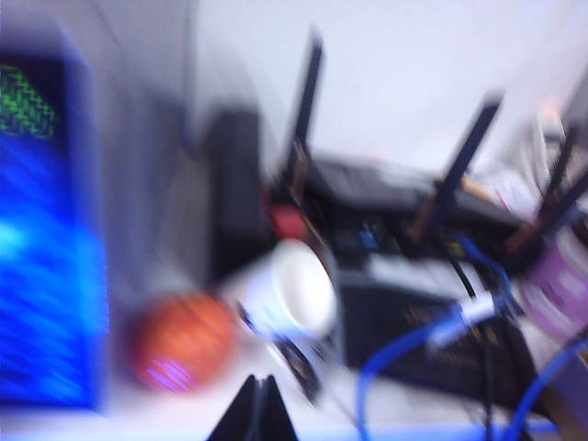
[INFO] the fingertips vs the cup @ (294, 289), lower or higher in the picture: lower
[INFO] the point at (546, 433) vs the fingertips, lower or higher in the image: lower
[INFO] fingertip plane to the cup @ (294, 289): 0.197m
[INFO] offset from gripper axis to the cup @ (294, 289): right 0.001m / down 0.145m
